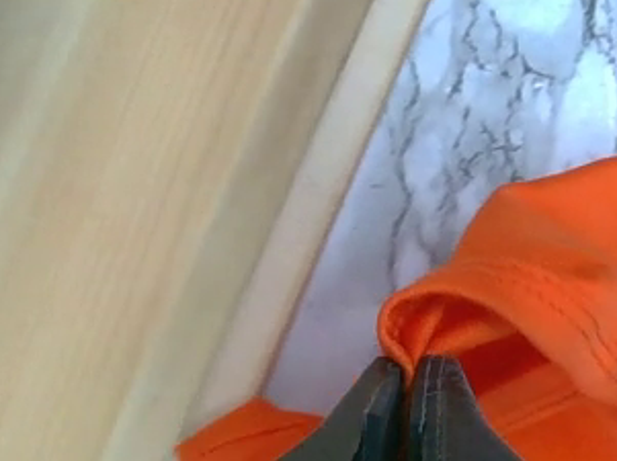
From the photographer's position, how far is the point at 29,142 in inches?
10.98

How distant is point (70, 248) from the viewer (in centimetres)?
27.8

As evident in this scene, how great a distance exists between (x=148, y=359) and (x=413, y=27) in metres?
0.137

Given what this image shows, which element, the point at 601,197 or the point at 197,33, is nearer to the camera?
the point at 601,197

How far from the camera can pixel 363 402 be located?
114mm

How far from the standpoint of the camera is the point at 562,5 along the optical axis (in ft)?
0.980

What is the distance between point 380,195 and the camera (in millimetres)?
290

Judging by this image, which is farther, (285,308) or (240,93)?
(240,93)

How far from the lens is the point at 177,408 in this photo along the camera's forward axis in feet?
0.906

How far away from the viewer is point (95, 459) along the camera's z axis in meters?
0.274

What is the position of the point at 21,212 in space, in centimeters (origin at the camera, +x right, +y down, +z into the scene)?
(-9.0, -0.5, 27.7)

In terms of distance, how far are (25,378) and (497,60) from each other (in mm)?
196

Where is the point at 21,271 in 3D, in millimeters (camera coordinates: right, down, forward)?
(-90, 14, 276)

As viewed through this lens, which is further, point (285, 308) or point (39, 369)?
point (39, 369)

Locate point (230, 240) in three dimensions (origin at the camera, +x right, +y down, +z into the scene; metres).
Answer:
(-0.025, 0.004, 0.281)

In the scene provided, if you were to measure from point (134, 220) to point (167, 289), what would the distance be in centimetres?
2.5

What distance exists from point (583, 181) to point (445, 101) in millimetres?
67

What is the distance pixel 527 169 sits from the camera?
0.966 ft

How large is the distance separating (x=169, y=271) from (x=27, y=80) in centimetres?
7.5

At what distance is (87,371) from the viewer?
10.85 inches

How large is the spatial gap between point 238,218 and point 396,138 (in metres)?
0.063
